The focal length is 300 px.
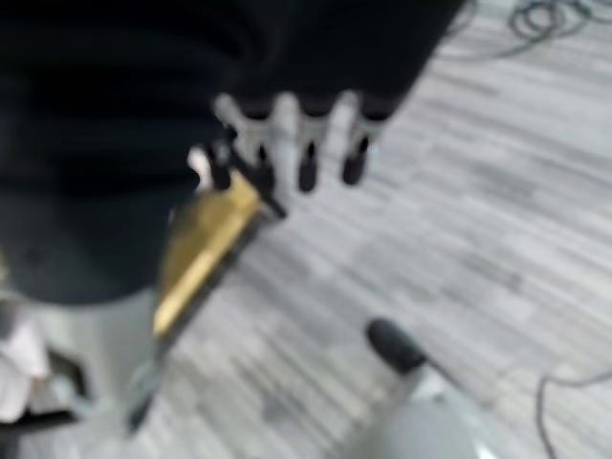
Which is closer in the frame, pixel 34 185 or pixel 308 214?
pixel 34 185

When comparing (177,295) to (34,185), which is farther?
(177,295)

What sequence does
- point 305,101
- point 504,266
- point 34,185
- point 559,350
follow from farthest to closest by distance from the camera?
point 504,266
point 559,350
point 305,101
point 34,185

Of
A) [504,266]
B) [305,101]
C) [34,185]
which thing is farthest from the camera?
[504,266]

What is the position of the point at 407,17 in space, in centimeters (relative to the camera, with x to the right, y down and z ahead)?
(2.7, -5.3, 7.1)

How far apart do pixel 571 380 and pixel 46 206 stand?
732mm

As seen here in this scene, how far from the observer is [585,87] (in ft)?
2.218

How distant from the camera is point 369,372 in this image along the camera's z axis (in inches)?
24.08

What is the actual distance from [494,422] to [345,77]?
65.6cm

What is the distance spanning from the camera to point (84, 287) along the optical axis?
0.312 ft

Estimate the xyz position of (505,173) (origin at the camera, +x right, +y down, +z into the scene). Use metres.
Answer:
(0.469, -0.156, 0.665)

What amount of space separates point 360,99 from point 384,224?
638 millimetres

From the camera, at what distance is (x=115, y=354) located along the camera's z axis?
0.122 metres

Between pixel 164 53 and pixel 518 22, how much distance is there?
1102 millimetres

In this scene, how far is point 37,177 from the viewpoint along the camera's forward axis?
2.62 inches

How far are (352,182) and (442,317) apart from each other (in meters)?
0.550

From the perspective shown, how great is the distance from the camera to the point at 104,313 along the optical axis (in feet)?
0.351

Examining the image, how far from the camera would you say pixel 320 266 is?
72.3cm

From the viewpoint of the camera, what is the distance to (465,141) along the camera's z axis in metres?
0.719

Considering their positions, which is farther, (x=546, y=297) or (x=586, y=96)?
(x=586, y=96)

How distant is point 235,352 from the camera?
0.716 m

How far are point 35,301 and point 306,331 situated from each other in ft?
2.036

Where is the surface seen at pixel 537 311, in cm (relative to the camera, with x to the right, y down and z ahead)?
(45.5, 12.3, 56.0)
